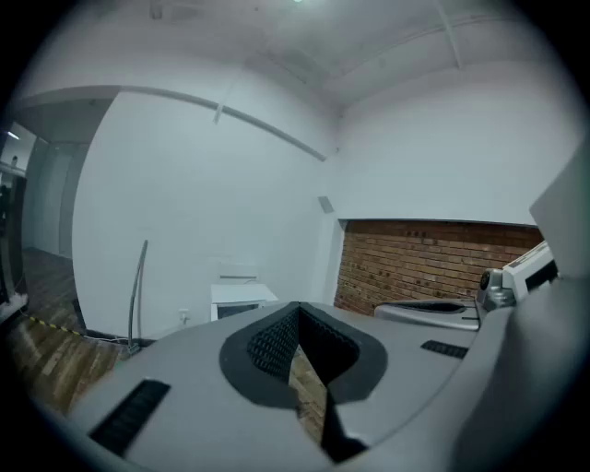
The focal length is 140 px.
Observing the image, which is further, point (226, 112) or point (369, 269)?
point (369, 269)

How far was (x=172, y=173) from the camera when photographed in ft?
2.468

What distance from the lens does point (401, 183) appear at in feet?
3.359

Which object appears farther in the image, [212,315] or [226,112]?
[226,112]

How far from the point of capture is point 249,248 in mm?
1144

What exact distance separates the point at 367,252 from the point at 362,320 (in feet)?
4.880

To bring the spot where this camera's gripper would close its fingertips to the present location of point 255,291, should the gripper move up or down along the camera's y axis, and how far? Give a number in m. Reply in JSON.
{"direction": "down", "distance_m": 0.379}

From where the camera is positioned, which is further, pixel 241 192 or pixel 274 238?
pixel 274 238

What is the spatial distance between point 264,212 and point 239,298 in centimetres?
72.2

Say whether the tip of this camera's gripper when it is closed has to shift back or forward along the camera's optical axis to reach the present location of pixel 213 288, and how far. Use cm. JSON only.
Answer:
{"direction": "forward", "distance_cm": 76.2}

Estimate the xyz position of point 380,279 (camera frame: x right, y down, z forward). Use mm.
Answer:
(829, 450, 1221)

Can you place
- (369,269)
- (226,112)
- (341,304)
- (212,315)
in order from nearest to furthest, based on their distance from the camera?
(212,315), (226,112), (369,269), (341,304)

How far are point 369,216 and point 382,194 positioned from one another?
23.7cm

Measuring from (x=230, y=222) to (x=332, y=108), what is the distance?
2.049 meters

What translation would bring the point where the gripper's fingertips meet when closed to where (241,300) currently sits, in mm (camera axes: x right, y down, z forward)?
(-365, 370, 702)

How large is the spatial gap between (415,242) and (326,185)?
1.120m

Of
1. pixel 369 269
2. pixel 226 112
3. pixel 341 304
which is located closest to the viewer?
pixel 226 112

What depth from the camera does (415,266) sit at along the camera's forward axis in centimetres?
99.5

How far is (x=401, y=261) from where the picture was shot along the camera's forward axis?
1096 mm

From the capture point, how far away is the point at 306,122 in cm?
131.7

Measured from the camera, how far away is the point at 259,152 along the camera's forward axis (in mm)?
1114

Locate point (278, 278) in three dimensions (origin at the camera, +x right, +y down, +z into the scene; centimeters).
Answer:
(-17.5, 44.0, 133.2)

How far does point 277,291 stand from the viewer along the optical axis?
4.379ft

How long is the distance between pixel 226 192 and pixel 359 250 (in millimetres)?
1418

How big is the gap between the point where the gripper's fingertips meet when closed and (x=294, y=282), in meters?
1.416

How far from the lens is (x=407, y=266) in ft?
3.421

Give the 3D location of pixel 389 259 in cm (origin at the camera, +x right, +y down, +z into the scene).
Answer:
(89.5, 24.2, 118.5)
